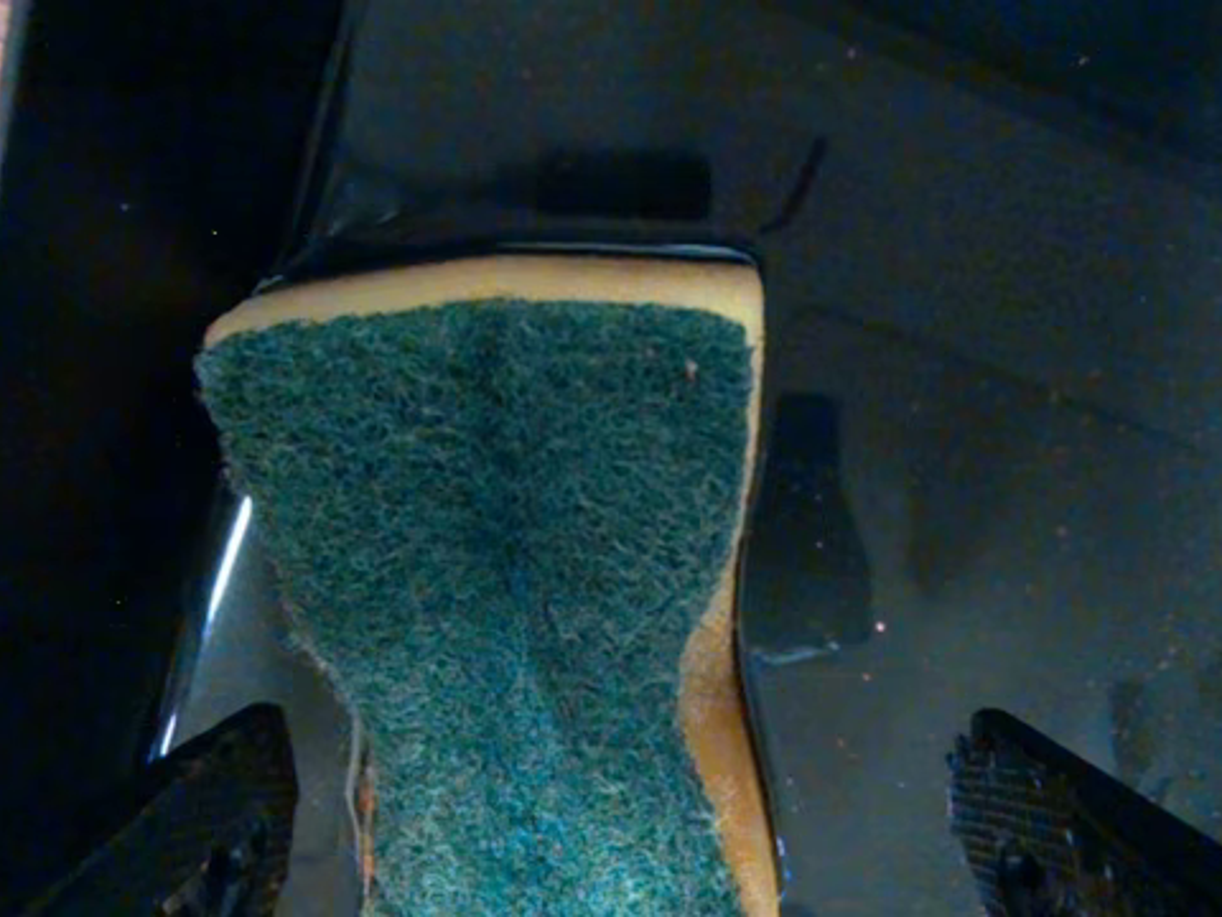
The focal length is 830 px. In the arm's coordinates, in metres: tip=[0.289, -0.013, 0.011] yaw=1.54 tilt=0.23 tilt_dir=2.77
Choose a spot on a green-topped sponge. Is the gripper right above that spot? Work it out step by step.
Green-topped sponge: at (505, 587)
Spot straight below the gripper: (616, 752)
Offset right in the image ≈ -0.012 m
Offset up in the image ≈ 0.023 m
Image right, in the arm's axes = (cos(yaw), sin(yaw)) = (cos(1.54), sin(1.54)) = (0.031, 1.000)
Image up, in the arm's axes = (-sin(yaw), cos(yaw)) = (-1.000, 0.031)
Move = offset right × image right + offset up × image up = -0.012 × (0.031, 1.000) + 0.023 × (-1.000, 0.031) = (-0.023, -0.011) m
Goal = tip + move = (0.289, -0.013) + (-0.023, -0.011) = (0.266, -0.024) m
Distance to move = √((-0.023)² + (-0.011)²) = 0.025 m
Lined up (within 0.02 m)? 0.025 ≥ 0.02, so no
